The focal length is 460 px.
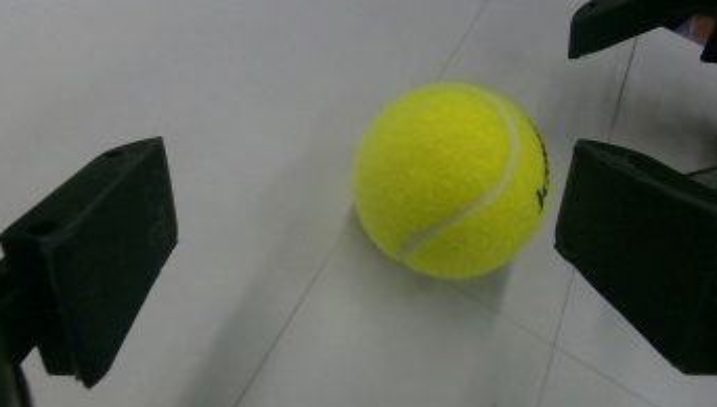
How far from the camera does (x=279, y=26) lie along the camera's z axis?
8.99 inches

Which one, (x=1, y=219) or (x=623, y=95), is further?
(x=623, y=95)

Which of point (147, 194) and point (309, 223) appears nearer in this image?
point (147, 194)

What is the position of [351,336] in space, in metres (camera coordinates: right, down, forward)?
(-0.003, 0.047, 0.161)

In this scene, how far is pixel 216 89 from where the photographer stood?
19.8 cm

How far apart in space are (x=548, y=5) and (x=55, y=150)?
29.1 cm

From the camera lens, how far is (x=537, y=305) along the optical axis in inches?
7.35

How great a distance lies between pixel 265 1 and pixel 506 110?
0.503 ft

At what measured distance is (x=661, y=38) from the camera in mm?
308

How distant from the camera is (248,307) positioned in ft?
0.512

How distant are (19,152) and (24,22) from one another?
0.233ft

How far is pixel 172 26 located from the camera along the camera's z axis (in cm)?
21.0

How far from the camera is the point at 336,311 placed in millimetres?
163

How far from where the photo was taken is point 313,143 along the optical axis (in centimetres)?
19.7

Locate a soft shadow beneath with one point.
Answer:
(487,284)

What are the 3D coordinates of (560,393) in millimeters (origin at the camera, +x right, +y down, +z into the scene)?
(74, 70, 171)

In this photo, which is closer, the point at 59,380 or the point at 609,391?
the point at 59,380

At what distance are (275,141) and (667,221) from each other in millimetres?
149
